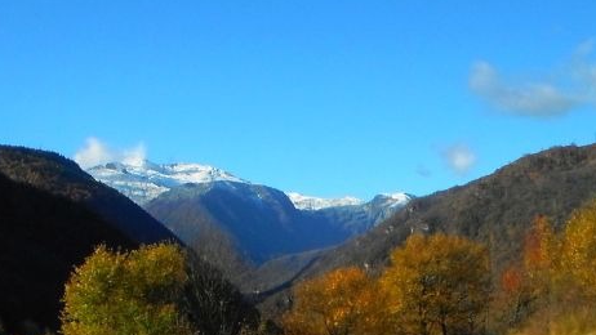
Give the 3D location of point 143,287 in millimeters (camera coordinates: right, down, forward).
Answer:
(-8945, 7023, 48564)

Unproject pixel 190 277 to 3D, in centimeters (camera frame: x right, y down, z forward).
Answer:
(-746, 767, 5803)

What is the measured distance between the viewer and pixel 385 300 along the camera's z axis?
244 ft

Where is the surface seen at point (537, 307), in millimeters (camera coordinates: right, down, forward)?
(19698, 11604, 69396)

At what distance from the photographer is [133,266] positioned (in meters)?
48.8

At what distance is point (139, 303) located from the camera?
4788cm

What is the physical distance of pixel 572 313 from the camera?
49.1 meters

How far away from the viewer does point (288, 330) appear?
6854 cm

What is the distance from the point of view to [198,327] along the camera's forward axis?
57.1 meters

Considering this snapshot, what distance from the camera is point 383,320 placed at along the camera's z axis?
70.4 metres

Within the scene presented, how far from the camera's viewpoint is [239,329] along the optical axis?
200 ft

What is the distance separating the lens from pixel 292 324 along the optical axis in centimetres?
6870
